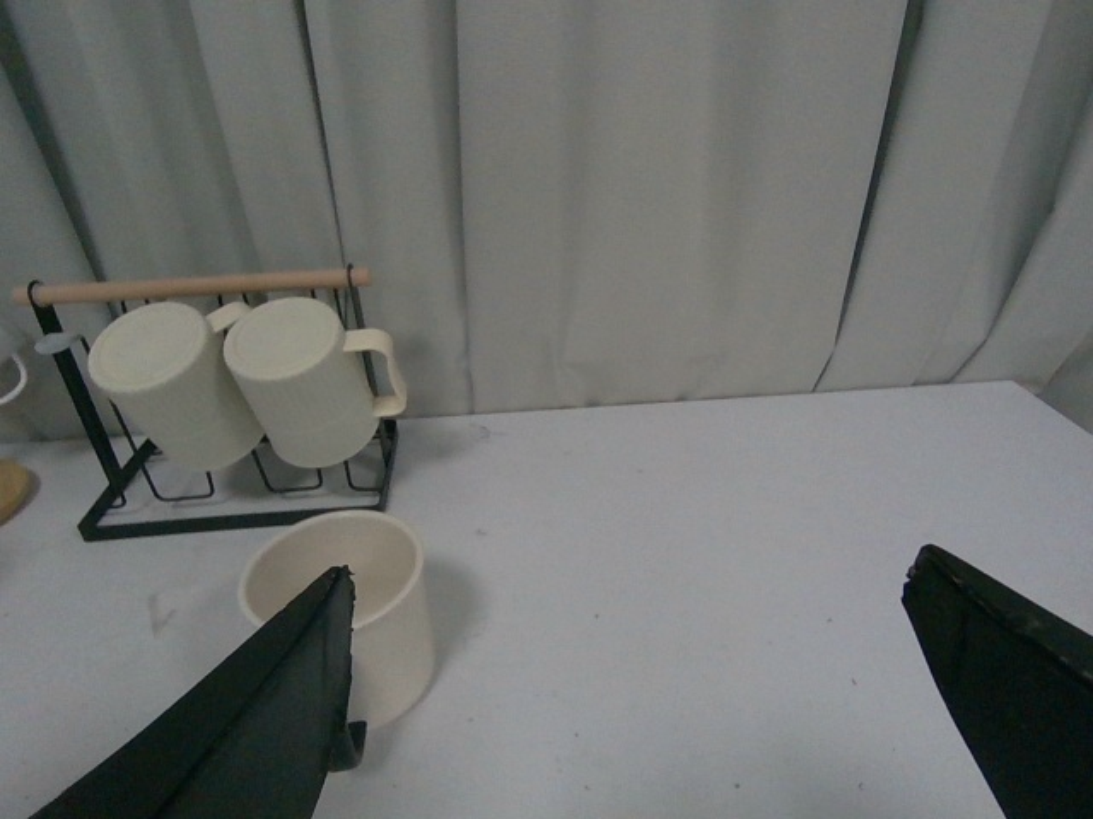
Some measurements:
To turn away from the cup, should the wrist camera pan left or right?
[A] left [B] right
[B]
The cup never gets reached by a sideways scan starting at the image centre if the scan goes which way, right or left?
[A] left [B] right
[B]
